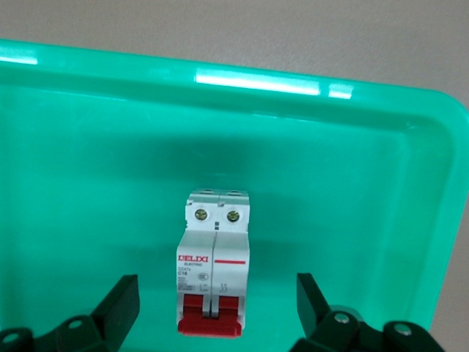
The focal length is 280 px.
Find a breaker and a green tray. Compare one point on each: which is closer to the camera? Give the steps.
Breaker: pixel (214, 265), depth ≈ 14.4 cm
Green tray: pixel (89, 184), depth ≈ 19.9 cm
Depths: 14.4 < 19.9
Closer to the camera: breaker
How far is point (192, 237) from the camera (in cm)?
15.3
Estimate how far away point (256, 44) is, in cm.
17.7
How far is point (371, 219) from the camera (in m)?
0.200
